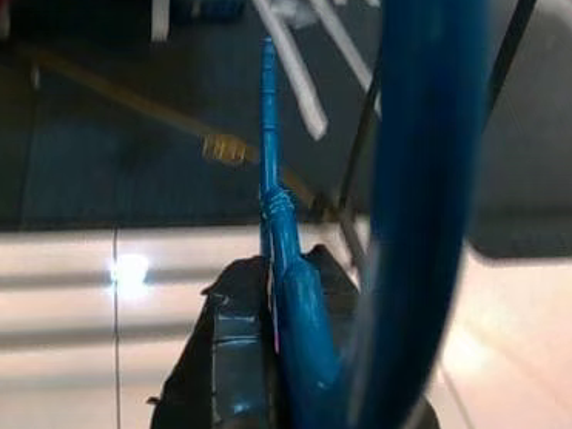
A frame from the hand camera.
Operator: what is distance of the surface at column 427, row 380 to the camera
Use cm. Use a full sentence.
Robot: The camera is separated from the surface at column 427, row 380 by 5.9 centimeters.
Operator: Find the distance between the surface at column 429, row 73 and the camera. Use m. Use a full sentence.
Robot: In this image, the depth of the surface at column 429, row 73 is roughly 0.054 meters.
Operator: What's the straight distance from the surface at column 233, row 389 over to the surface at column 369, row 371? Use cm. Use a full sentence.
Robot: Measured in 3D, the distance from the surface at column 233, row 389 to the surface at column 369, row 371 is 1.8 centimeters.
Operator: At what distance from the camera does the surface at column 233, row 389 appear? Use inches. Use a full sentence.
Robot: Looking through the camera, the surface at column 233, row 389 is about 2.7 inches away.
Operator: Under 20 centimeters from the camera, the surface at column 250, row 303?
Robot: yes
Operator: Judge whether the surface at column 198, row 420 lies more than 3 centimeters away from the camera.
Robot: yes
